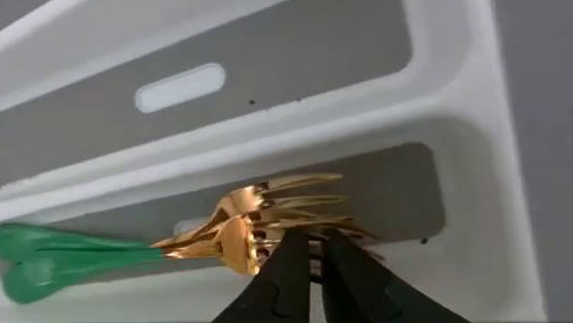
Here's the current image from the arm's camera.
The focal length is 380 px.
Question: distance from camera to the spot at pixel [545, 60], in cm?
Answer: About 12.1 centimetres.

Question: Guess how far the spot at pixel [246, 177] is from the lens. Measure in cm.
Answer: About 15.1 centimetres.

Question: Is the separation between the spot at pixel [503, 87] and the camera under 6 centimetres? Write 1 for yes and 0 for no.
Answer: 0

Question: is the spot at pixel [108, 213] further away than 7 centimetres from cam
Write 1 for yes and 0 for no.
Answer: 1

Question: For this photo, is the spot at pixel [123, 56] or the spot at pixel [555, 220] closer to the camera?
Answer: The spot at pixel [555, 220].

Question: Are the camera and the spot at pixel [366, 224] less than 18 centimetres apart? Write 1 for yes and 0 for no.
Answer: 1

Question: Distance between the spot at pixel [366, 224] and the spot at pixel [123, 56] please
Measure in cm.
Answer: About 12.1 centimetres.

